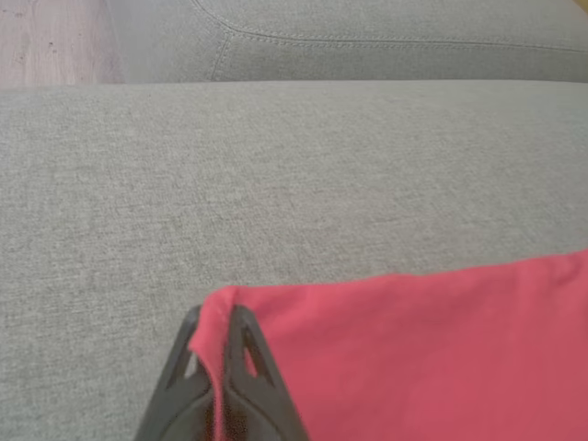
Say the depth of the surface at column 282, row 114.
~25.8 cm
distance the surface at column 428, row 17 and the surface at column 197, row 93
~32.6 cm
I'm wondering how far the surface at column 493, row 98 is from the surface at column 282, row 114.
~15.2 cm
